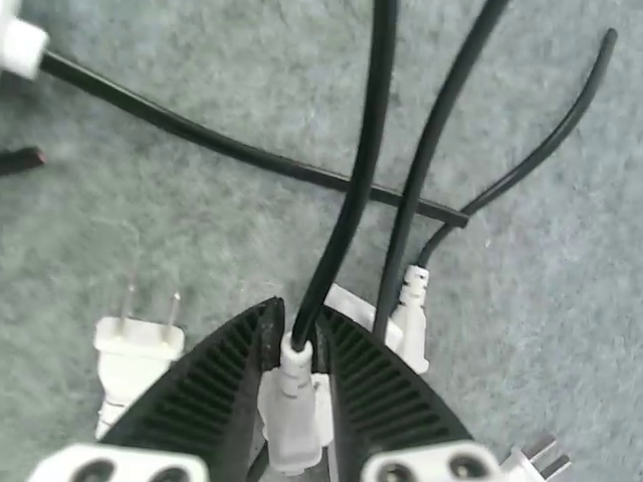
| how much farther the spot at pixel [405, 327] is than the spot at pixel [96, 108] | 4.4 centimeters |
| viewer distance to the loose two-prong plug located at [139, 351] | 13.4 centimeters |
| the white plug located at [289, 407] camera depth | 12.7 centimeters |
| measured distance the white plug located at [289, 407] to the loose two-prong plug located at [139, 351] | 4.7 centimeters |
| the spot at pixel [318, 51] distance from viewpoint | 14.2 centimeters |
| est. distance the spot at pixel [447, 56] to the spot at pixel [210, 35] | 8.1 centimeters |
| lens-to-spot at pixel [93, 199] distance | 12.8 centimeters |
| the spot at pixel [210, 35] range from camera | 13.0 centimeters |
